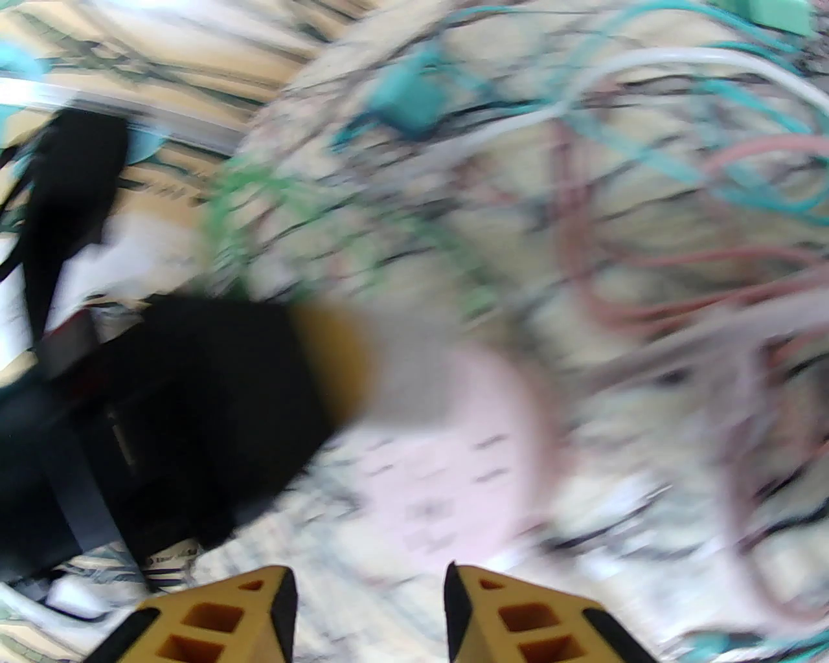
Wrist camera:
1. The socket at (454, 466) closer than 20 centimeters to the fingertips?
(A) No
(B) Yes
(B)
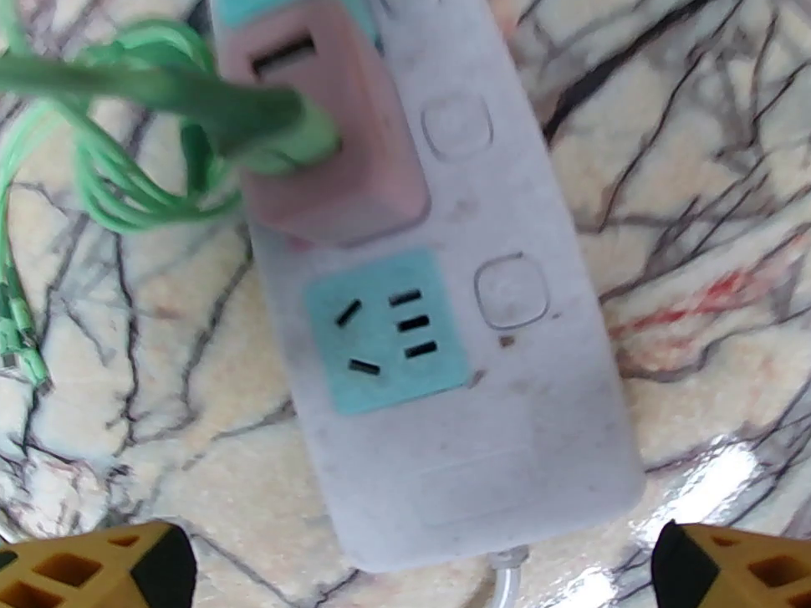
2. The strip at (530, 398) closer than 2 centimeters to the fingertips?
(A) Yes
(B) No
(B)
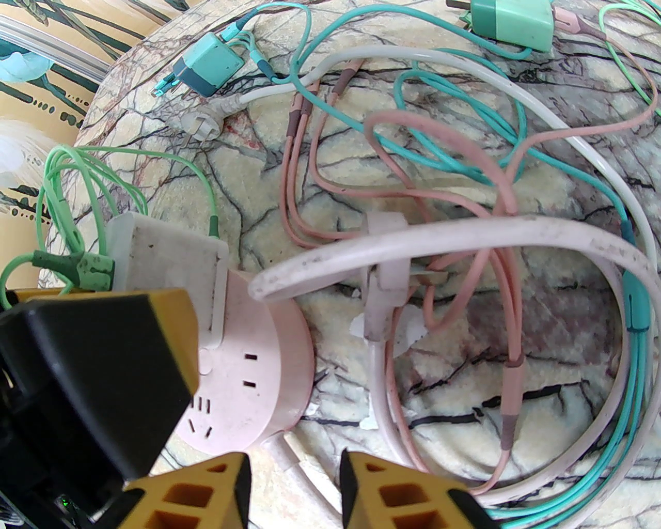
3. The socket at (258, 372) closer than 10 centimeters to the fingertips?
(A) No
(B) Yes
(B)
